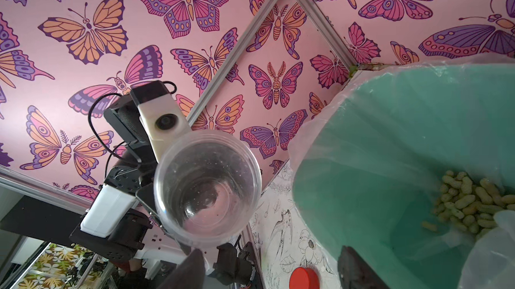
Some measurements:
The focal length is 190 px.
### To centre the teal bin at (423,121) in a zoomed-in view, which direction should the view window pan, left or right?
right

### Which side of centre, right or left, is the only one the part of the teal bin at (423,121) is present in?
right

